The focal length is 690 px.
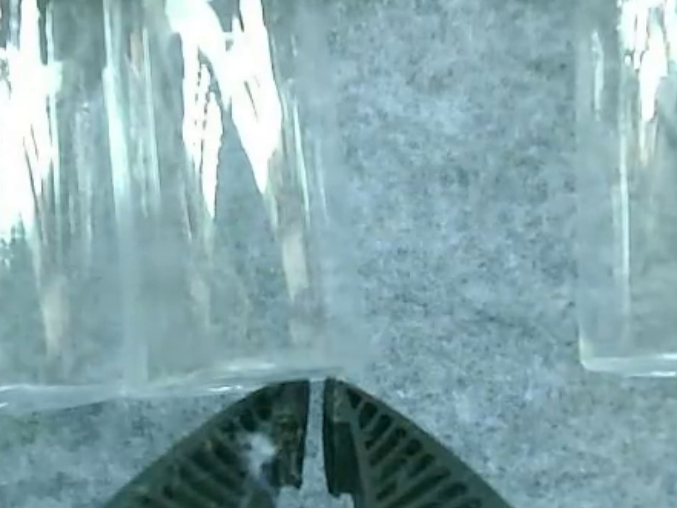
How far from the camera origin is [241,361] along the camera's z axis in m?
0.141

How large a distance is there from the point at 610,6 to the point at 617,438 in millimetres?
89

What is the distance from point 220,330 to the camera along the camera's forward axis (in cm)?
14.2

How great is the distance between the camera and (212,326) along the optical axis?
143 mm

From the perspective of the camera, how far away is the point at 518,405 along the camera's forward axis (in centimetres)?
13.3

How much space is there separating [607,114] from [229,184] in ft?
0.262

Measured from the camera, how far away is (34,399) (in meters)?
0.144

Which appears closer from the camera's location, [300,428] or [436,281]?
[300,428]

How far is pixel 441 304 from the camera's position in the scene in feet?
0.453

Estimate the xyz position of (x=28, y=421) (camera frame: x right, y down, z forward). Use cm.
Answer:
(-6.3, 3.4, 14.3)

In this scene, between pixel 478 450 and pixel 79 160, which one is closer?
pixel 478 450

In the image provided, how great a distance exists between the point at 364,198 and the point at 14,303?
0.077 metres

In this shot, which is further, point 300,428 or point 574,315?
point 574,315

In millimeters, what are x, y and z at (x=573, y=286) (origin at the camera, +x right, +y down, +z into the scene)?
(47, 6, 136)

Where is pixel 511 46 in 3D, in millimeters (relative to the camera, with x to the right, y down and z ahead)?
(37, -44, 146)

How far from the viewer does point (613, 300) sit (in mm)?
134

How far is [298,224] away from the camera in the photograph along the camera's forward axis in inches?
5.68

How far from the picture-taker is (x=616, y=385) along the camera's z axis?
0.131 m

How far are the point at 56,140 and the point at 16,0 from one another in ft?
0.091
